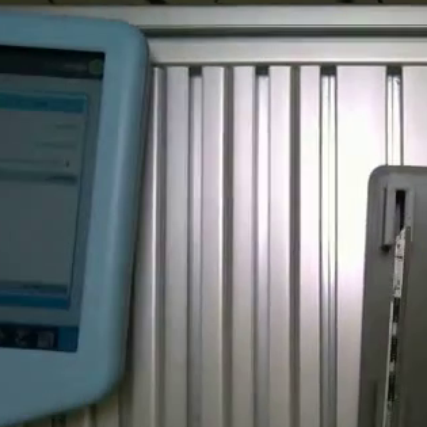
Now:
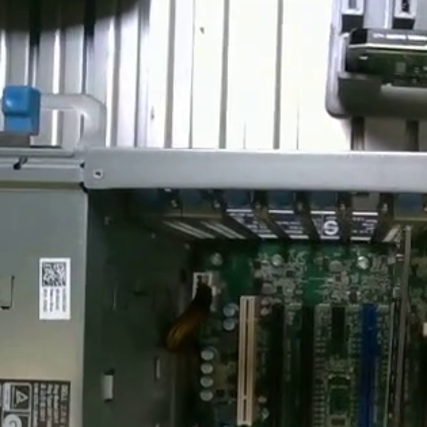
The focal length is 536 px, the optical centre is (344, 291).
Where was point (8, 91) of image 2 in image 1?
out of view
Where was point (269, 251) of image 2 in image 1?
out of view
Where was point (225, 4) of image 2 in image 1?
[226, 401]
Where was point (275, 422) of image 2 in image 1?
out of view
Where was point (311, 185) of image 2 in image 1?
out of view
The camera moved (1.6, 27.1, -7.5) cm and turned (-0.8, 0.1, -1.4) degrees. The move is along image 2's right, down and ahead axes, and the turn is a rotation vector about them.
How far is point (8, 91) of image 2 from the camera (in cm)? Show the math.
In image 1: out of view, so can't triangulate
Depth by eye ≈ 22.5 cm
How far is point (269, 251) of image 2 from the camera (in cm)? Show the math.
In image 1: out of view, so can't triangulate
Depth by eye ≈ 37.0 cm
